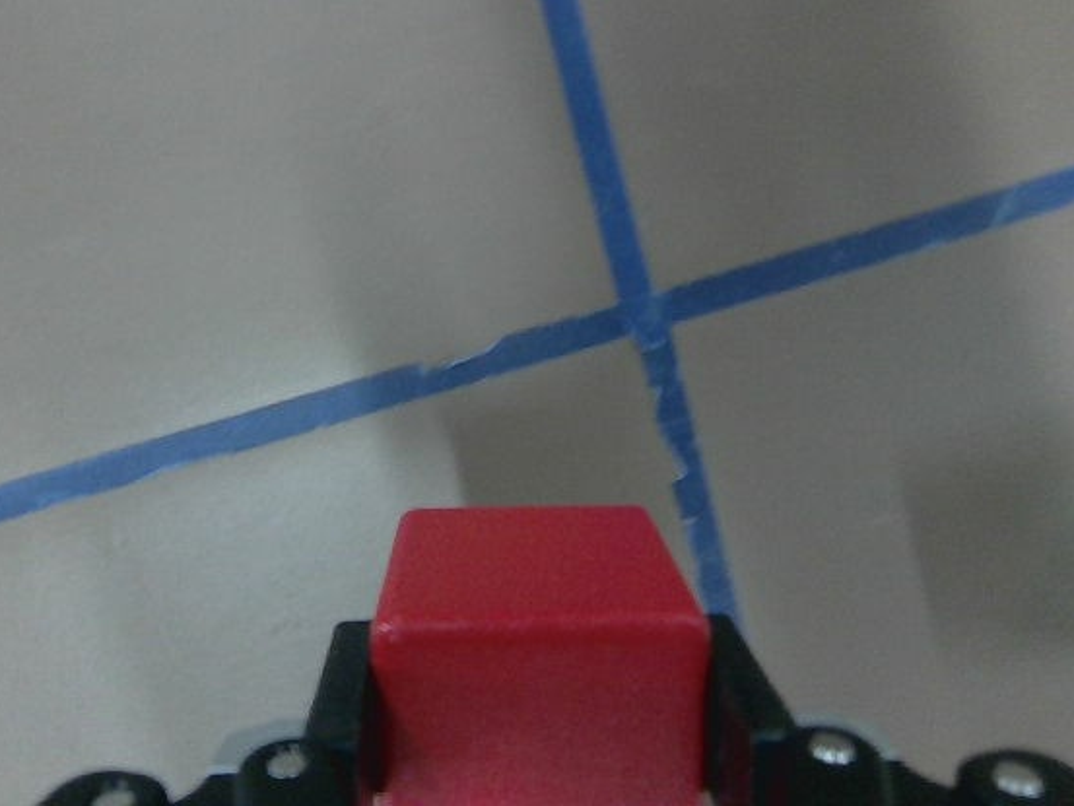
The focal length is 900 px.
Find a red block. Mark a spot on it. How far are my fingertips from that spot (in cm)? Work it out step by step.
Where the fingertips would meet: pixel (529, 666), depth: about 16.0 cm
Red block: pixel (542, 632), depth: about 13.1 cm
Forward = object depth - fingertip depth = 13.1 - 16.0 = -2.9 cm
Right of the fingertips: about 0.0 cm
Down from the fingertips: about -1.6 cm
Distance = sqrt(forward^2 + right^2 + down^2) = sqrt((-2.9)^2 + 0.0^2 + (-1.6)^2) = 3.3 cm
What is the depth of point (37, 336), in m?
0.250
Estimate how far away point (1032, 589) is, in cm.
25.5
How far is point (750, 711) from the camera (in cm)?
12.3
